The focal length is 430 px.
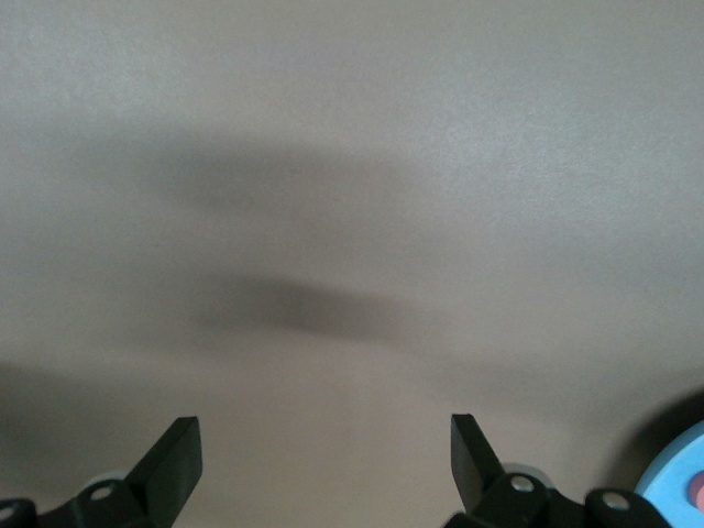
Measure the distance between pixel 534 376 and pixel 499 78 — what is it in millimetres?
180

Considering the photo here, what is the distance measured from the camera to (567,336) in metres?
0.262

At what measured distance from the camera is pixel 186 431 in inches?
5.34

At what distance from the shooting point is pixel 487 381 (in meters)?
0.272

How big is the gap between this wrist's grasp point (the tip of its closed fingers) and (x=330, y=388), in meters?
0.118

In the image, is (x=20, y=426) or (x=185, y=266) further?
(x=20, y=426)

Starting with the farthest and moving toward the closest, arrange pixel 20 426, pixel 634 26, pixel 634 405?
pixel 20 426 → pixel 634 405 → pixel 634 26

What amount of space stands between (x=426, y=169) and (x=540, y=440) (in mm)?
193

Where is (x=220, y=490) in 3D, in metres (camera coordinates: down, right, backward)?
(0.162, -0.097, -0.305)

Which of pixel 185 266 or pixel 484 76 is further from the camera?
pixel 185 266

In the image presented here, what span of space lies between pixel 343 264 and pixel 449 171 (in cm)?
8.2

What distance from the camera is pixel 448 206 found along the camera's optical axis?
0.812 feet

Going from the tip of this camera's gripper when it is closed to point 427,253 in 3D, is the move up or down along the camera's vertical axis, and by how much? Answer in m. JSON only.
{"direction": "up", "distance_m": 0.067}

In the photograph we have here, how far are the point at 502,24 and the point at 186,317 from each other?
0.252 meters

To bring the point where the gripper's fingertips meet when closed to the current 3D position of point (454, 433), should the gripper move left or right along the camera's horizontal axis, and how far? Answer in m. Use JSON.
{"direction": "right", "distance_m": 0.044}

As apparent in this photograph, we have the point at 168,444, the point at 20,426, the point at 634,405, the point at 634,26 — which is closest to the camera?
the point at 168,444

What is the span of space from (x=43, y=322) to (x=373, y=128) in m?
0.250

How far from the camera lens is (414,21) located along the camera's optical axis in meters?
0.226

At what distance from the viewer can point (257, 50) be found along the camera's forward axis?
9.20 inches

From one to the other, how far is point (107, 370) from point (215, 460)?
9.7cm

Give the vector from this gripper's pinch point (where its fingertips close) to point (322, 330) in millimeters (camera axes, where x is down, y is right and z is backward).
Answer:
(-19, -9, -107)

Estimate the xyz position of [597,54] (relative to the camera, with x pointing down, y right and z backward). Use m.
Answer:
(-0.112, 0.129, -0.224)

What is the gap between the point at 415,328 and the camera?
26.6 cm

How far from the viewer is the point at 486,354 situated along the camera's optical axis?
26.8 centimetres

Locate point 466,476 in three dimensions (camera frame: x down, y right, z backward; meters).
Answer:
(0.063, 0.034, -0.127)

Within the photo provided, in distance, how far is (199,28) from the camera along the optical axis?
233 mm

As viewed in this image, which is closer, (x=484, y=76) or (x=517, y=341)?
(x=484, y=76)
